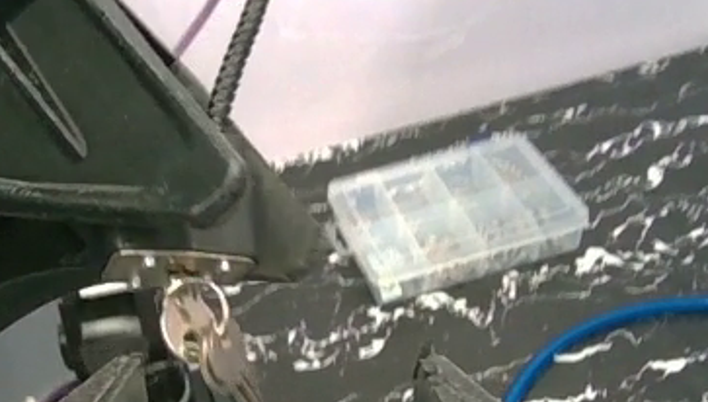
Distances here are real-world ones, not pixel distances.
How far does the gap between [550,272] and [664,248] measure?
0.344 ft

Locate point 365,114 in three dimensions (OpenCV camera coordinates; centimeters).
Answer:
(1.1, -9.5, 95.4)

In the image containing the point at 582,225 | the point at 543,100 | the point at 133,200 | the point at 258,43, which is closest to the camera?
the point at 133,200

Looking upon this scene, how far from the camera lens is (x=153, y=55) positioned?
0.167 metres

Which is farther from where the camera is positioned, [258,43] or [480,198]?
[258,43]

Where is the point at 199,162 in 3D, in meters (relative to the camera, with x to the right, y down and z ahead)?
(-0.029, -0.007, 0.157)

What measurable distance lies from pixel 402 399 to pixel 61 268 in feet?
1.589

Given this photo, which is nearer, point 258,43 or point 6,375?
point 6,375

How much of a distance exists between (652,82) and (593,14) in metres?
0.099

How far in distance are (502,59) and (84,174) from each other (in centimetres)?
84.9

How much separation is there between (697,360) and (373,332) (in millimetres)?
255

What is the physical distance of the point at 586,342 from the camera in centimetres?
69.2

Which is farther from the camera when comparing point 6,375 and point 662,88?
point 662,88

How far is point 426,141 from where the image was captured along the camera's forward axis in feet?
3.013

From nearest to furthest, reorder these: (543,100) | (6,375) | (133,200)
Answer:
(133,200) < (6,375) < (543,100)

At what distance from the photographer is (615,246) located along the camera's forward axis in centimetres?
77.5

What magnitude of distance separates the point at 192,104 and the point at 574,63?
0.888 metres

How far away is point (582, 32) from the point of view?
0.986 metres

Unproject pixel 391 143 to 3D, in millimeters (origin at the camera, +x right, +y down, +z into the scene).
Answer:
(38, -60, 921)

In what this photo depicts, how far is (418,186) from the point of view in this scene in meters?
0.803

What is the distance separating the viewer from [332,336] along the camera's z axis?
711 mm

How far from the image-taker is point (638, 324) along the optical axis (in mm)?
704

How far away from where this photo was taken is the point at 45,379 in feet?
2.264
